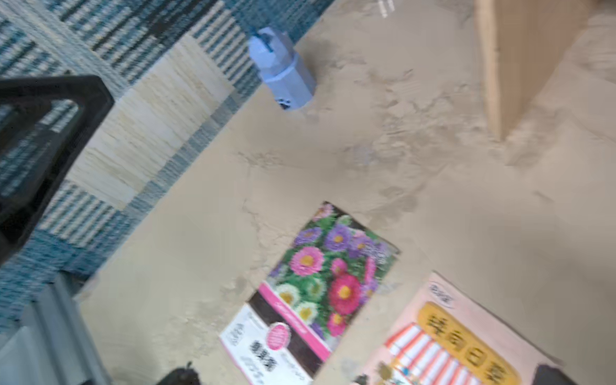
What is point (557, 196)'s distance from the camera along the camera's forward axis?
28.1 centimetres

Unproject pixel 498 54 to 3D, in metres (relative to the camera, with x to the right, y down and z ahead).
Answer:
(0.148, -0.100, 0.253)

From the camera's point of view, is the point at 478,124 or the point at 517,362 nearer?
the point at 517,362

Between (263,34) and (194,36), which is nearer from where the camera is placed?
(263,34)

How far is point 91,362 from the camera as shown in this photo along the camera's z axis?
45.4 cm

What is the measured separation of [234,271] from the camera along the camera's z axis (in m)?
0.42

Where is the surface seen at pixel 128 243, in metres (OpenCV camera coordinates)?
(-0.240, 0.066, 0.533)

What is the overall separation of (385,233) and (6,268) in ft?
1.67

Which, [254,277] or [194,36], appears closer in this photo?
[254,277]

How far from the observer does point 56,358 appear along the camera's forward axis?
0.49 metres

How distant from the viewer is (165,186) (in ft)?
2.04

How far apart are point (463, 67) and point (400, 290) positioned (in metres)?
0.26

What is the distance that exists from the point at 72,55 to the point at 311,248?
37.8cm

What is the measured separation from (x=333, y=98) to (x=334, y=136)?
0.07m

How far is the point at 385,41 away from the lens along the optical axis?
49.6cm

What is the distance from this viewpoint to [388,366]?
0.940 ft

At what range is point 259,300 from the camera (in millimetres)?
381

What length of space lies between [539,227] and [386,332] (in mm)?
158

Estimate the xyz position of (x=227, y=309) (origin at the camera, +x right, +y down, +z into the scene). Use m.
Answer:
(-0.082, 0.116, 0.397)

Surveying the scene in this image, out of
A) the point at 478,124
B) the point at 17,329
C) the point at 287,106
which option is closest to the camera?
the point at 478,124

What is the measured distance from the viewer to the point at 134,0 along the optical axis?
505 millimetres

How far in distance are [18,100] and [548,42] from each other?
1.249 ft

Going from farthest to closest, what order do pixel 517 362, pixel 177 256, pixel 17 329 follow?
pixel 17 329 > pixel 177 256 > pixel 517 362
